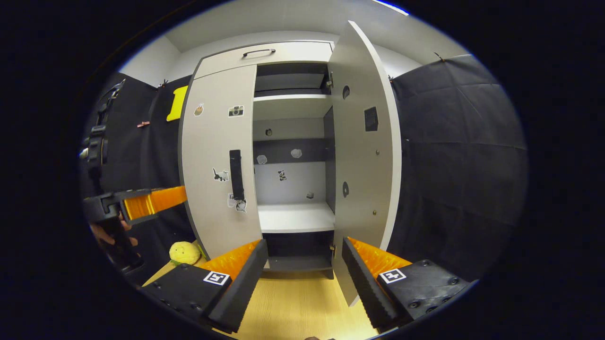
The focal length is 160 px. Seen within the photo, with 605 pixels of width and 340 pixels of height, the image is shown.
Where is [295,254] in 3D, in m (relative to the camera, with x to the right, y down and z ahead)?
(-0.031, 0.348, 0.500)

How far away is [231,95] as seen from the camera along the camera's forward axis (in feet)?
1.134

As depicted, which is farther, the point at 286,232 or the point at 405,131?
the point at 405,131

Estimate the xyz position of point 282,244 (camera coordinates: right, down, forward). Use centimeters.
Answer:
(-8.6, 33.7, 56.8)

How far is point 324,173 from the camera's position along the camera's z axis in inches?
25.32

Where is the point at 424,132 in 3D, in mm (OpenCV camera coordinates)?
(659, -252, 604)

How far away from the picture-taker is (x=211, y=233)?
1.272ft

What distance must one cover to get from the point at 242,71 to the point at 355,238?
59.3cm

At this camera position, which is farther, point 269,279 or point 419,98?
point 419,98

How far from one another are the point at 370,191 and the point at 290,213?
0.376m

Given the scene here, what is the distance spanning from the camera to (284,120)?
0.611 metres

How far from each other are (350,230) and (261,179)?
460 mm

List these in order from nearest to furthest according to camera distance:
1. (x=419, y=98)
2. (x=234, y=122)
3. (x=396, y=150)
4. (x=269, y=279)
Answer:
(x=396, y=150), (x=234, y=122), (x=269, y=279), (x=419, y=98)

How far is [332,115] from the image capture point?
46.2cm

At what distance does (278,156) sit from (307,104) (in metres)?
0.279

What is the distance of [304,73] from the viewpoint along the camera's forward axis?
0.458m

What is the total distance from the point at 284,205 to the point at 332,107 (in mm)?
467

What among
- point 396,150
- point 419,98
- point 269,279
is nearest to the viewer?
point 396,150

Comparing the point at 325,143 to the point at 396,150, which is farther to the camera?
the point at 325,143

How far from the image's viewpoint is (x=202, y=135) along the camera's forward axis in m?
0.351

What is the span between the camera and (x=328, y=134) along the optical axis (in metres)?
0.540

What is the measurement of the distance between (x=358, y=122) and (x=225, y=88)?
39.5cm

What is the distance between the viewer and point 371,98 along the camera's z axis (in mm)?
170
